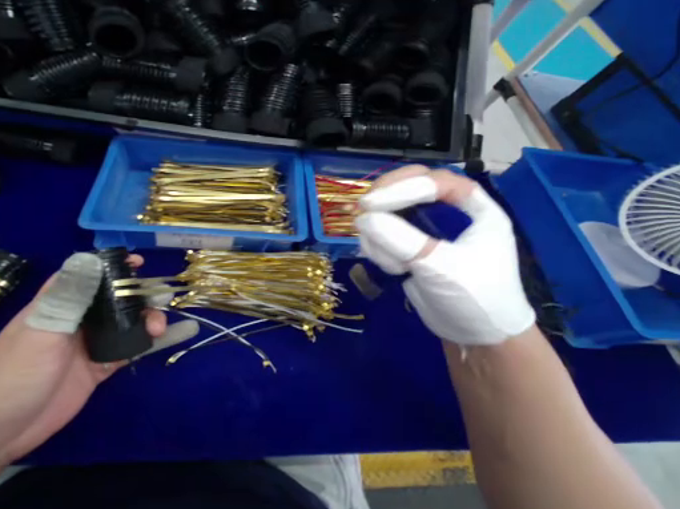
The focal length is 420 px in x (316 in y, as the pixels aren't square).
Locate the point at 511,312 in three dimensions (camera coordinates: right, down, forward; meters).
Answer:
(0.089, 0.038, 0.251)

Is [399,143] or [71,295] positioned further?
[399,143]

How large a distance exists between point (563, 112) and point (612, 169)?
194 mm

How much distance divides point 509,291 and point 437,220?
0.217 ft

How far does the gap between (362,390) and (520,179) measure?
38.4cm

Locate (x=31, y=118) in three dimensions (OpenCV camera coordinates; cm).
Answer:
(-30.7, -17.7, 34.8)

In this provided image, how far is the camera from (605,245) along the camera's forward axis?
56.5cm

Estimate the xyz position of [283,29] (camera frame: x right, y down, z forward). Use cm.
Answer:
(-5.1, -27.5, 33.8)

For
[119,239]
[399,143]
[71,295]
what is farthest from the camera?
[399,143]

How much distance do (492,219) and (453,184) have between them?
0.036 meters

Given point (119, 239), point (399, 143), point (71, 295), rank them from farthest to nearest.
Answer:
point (399, 143), point (119, 239), point (71, 295)

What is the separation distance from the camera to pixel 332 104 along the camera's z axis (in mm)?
390

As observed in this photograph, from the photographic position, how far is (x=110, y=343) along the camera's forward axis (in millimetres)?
257

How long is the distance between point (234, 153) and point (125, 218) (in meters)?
0.146

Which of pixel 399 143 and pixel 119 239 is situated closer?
pixel 119 239

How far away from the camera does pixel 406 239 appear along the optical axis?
226mm

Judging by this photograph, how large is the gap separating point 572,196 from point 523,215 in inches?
5.91

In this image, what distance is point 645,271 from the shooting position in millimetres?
558

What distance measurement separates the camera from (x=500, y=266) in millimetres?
248

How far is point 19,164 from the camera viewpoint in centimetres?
38.0

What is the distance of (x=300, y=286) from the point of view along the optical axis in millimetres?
412

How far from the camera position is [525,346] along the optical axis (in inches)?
10.58
